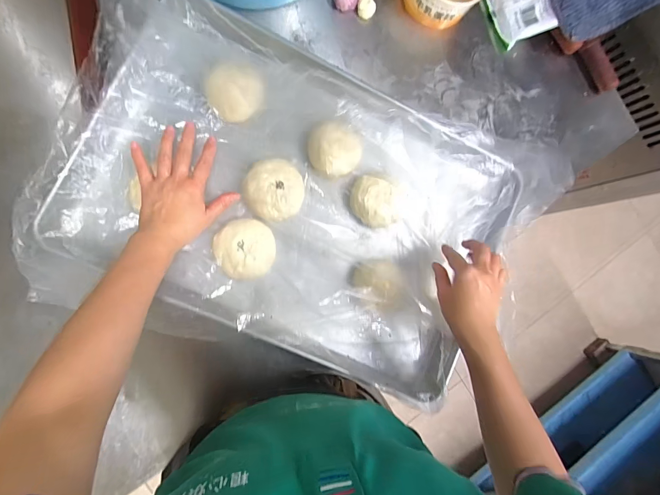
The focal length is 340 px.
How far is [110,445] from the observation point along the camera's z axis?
1.547 feet

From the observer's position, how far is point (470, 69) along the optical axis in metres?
0.607

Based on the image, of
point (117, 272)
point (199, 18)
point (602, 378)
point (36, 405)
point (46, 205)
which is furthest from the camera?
point (602, 378)

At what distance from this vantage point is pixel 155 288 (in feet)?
1.287

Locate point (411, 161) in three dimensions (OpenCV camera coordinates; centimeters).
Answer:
(12.3, -13.1, 52.2)

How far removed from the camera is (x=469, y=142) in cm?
51.9

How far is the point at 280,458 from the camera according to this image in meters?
0.224

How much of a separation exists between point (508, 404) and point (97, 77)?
63.8 cm

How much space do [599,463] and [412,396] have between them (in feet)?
4.215

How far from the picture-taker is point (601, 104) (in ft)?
2.211

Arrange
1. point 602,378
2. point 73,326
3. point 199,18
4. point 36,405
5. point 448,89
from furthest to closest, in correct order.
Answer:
point 602,378
point 448,89
point 199,18
point 73,326
point 36,405

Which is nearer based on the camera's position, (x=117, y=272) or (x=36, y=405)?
(x=36, y=405)

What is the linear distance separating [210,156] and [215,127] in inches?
2.36

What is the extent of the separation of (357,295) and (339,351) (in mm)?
98

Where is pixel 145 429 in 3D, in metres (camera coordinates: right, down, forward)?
(-0.259, 0.255, 0.483)

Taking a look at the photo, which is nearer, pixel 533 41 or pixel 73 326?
pixel 73 326

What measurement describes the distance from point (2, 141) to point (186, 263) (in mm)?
299

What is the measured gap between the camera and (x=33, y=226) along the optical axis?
1.383 feet

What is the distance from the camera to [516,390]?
15.82 inches

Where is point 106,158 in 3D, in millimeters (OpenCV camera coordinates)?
(-294, -118, 454)

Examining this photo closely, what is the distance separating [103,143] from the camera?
0.448m

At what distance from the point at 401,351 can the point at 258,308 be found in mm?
239

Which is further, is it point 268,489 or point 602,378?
point 602,378
